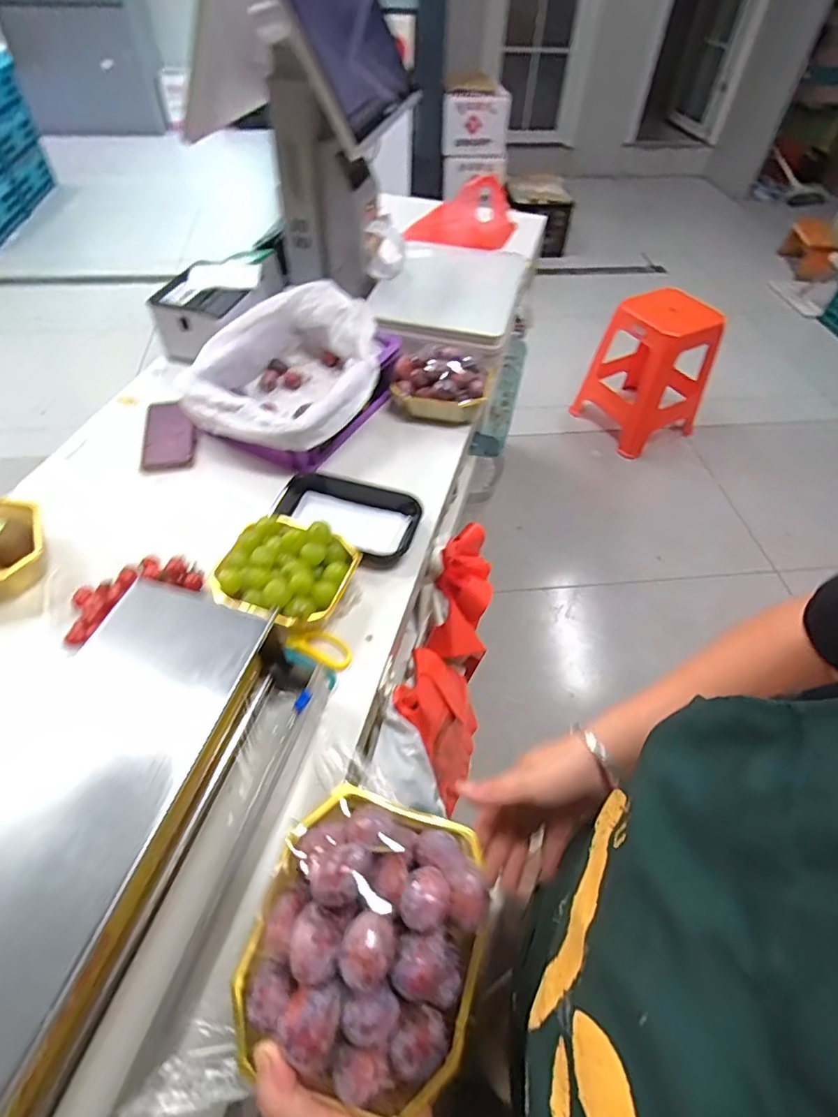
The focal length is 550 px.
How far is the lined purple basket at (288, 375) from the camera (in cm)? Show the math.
Edges: (222, 440), (364, 302)
True size across the line of sight ≈ 32.0 cm
Apparent size = √((364 − 222)² + (440 − 302)²) = 198 px
Depth = focal length × true size ÷ apparent size = 550 × 32.0 ÷ 198 = 88.9 cm
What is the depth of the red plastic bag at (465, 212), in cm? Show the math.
Edges: (407, 242), (495, 176)
True size across the line of sight ≈ 23.5 cm
Apparent size = √((495 − 407)² + (242 − 176)²) = 110 px
Depth = focal length × true size ÷ apparent size = 550 × 23.5 ÷ 110 = 117.5 cm
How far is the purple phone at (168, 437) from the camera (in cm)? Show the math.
Edges: (168, 402), (168, 471)
True size across the line of sight ≈ 11.1 cm
Apparent size = 471 − 402 = 69 px
Depth = focal length × true size ÷ apparent size = 550 × 11.1 ÷ 69 = 88.5 cm
